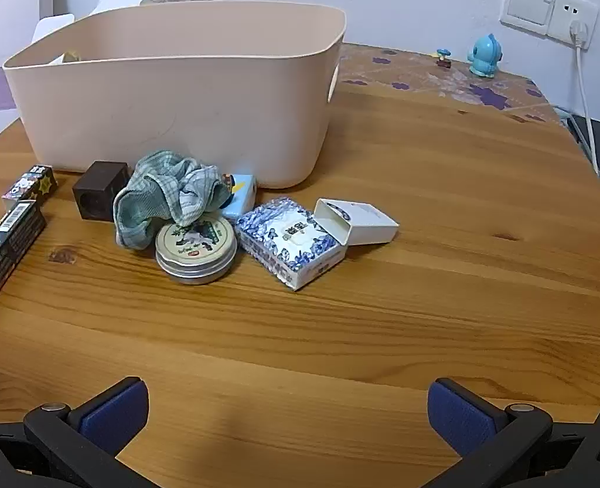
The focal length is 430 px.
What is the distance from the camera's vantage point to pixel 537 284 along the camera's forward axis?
29.4 cm

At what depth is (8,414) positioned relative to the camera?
201 mm

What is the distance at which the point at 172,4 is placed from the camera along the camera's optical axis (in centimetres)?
43.1

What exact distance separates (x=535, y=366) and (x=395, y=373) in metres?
0.095

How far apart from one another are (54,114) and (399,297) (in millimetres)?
311

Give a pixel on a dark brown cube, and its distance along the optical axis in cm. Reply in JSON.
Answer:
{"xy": [98, 190], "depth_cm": 30.8}

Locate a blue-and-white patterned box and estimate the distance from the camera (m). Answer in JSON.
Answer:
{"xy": [290, 241], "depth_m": 0.283}

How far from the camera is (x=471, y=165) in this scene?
1.356 feet

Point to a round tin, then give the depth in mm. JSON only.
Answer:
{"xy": [195, 244], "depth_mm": 280}

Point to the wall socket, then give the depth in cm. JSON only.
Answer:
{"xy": [570, 13], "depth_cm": 56.6}

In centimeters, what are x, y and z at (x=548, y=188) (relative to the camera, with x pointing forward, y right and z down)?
(39.6, 25.3, -6.1)

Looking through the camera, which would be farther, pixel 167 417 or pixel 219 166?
pixel 219 166

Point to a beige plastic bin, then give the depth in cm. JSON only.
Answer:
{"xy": [179, 98], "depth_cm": 29.4}

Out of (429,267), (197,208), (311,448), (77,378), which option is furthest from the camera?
(429,267)

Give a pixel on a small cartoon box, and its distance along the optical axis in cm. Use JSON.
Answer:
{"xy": [30, 182], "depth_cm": 33.1}

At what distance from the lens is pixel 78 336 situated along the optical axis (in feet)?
0.808

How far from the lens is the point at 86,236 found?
316 millimetres

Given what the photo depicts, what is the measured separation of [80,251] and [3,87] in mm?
681

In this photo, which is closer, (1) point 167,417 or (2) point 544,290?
(1) point 167,417

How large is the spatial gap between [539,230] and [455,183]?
8.9 centimetres

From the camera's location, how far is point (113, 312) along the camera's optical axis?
26.2cm

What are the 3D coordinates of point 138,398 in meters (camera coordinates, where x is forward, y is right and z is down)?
(0.114, -0.046, 0.044)

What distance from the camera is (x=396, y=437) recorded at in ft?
0.684
